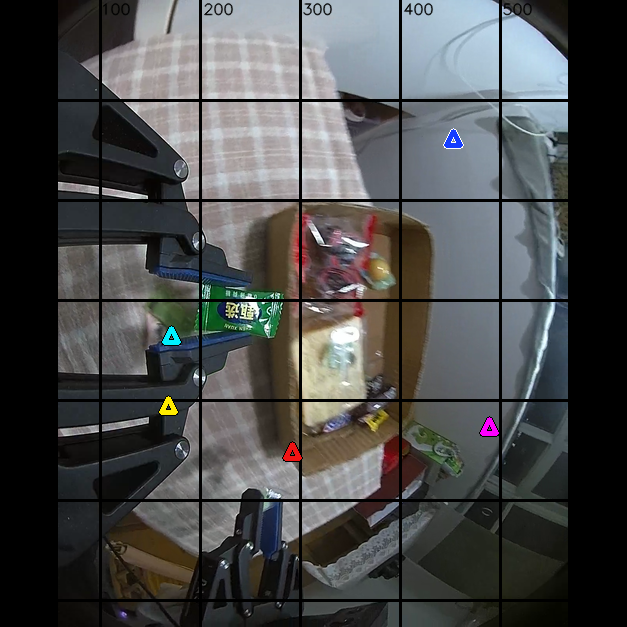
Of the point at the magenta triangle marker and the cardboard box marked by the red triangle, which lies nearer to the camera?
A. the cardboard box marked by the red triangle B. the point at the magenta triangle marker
A
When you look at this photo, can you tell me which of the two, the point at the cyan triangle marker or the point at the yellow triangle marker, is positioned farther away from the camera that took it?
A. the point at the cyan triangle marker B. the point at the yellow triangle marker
A
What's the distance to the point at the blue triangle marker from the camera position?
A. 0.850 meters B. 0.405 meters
B
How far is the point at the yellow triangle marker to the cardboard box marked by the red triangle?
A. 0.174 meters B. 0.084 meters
A
